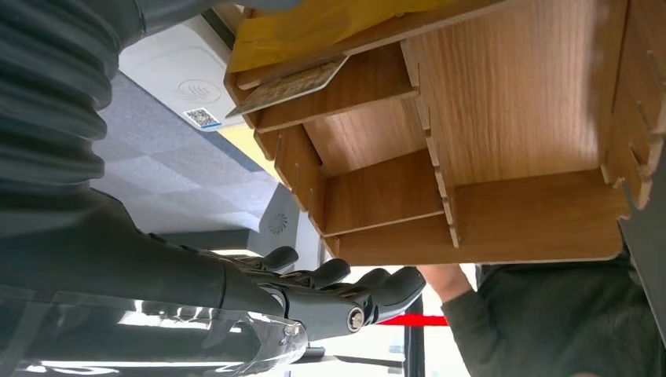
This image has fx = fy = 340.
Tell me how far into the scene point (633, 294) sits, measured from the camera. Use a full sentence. The range from the camera to point (633, 294) is 25.4 inches.
